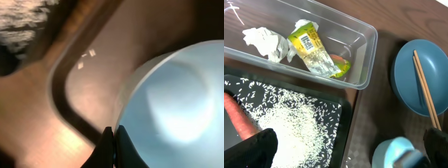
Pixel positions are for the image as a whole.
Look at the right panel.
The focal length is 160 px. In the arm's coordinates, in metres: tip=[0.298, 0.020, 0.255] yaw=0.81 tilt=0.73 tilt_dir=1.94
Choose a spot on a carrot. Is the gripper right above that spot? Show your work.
Carrot: pixel (236, 120)
Spot straight below the gripper: (305, 118)
Gap right in the picture ≈ -0.120 m
Gap up in the picture ≈ -0.002 m
Picture right, in the arm's axes = (cos(yaw), sin(yaw)) = (cos(0.81), sin(0.81)) = (0.689, 0.724)
Picture up, in the arm's axes = (-sin(yaw), cos(yaw)) = (-0.724, 0.689)
Move = gap right × picture right + gap up × picture up = -0.120 × (0.689, 0.724) + (-0.002) × (-0.724, 0.689) = (-0.081, -0.088) m
Target = tip + move = (0.298, 0.020) + (-0.081, -0.088) = (0.217, -0.068) m
Distance to move = √((-0.081)² + (-0.088)²) = 0.120 m
Lined up (within 0.02 m)? 0.120 ≥ 0.02, so no
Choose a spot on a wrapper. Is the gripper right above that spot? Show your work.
Wrapper: pixel (314, 50)
Spot straight below the gripper: (305, 118)
Gap right in the picture ≈ 0.005 m
Gap up in the picture ≈ 0.132 m
Picture right, in the arm's axes = (cos(yaw), sin(yaw)) = (cos(0.81), sin(0.81)) = (0.689, 0.724)
Picture up, in the arm's axes = (-sin(yaw), cos(yaw)) = (-0.724, 0.689)
Move = gap right × picture right + gap up × picture up = 0.005 × (0.689, 0.724) + 0.132 × (-0.724, 0.689) = (-0.092, 0.095) m
Target = tip + move = (0.298, 0.020) + (-0.092, 0.095) = (0.206, 0.115) m
Distance to move = √((-0.092)² + 0.095²) = 0.132 m
Lined up (within 0.02 m)? 0.132 ≥ 0.02, so no
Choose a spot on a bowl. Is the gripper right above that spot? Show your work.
Bowl: pixel (395, 151)
Spot straight below the gripper: (305, 118)
Gap right in the picture ≈ 0.174 m
Gap up in the picture ≈ -0.064 m
Picture right, in the arm's axes = (cos(yaw), sin(yaw)) = (cos(0.81), sin(0.81)) = (0.689, 0.724)
Picture up, in the arm's axes = (-sin(yaw), cos(yaw)) = (-0.724, 0.689)
Move = gap right × picture right + gap up × picture up = 0.174 × (0.689, 0.724) + (-0.064) × (-0.724, 0.689) = (0.166, 0.082) m
Target = tip + move = (0.298, 0.020) + (0.166, 0.082) = (0.464, 0.102) m
Distance to move = √(0.166² + 0.082²) = 0.185 m
Lined up (within 0.02 m)? 0.185 ≥ 0.02, so no
